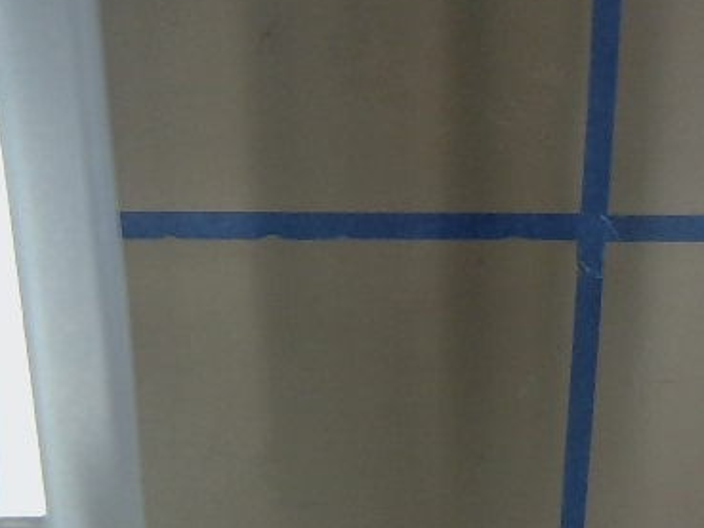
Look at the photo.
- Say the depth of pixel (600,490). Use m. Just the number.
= 0.343
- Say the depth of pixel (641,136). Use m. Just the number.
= 0.303
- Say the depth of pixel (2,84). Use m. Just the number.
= 0.304
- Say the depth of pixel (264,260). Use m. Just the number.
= 0.320
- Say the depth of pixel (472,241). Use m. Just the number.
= 0.316
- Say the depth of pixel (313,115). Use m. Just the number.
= 0.305
